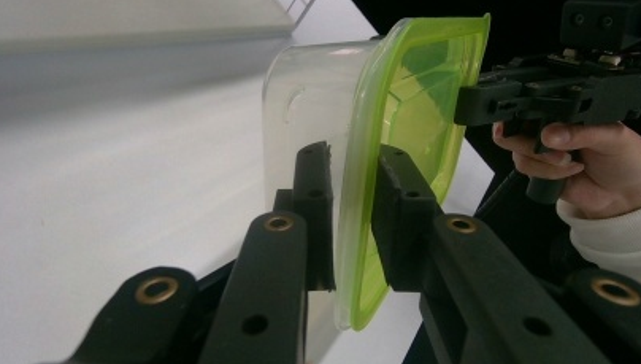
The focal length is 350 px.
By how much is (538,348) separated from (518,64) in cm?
25.1

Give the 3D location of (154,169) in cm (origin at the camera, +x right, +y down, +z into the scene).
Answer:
(-10.4, -0.8, 21.8)

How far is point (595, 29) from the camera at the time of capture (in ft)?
0.71

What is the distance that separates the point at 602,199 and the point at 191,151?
30.3 centimetres

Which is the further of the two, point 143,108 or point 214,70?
point 214,70

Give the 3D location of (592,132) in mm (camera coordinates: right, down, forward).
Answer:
(166, -30, 205)

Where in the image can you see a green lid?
(403, 110)

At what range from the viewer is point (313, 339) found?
0.22 m

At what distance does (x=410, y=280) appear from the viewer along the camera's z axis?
3.46 inches

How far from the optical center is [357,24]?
52.3 cm

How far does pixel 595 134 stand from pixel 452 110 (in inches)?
3.52

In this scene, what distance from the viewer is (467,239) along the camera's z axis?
0.233ft

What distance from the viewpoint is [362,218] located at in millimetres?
104

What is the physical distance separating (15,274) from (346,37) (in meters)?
0.44

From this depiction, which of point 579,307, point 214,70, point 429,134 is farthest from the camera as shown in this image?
point 214,70

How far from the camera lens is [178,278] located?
62mm

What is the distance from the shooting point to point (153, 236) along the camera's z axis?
0.647 feet

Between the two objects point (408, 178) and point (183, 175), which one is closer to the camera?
point (408, 178)
